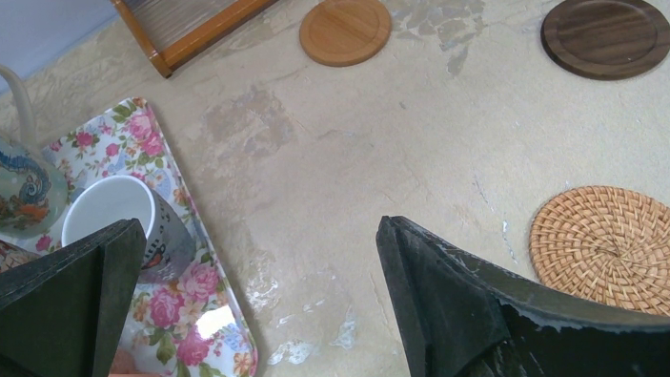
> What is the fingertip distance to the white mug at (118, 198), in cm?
approx. 17.9cm
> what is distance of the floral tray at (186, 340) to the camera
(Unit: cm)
approx. 30.9cm
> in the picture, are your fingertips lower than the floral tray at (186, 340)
no
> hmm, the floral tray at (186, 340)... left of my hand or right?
left
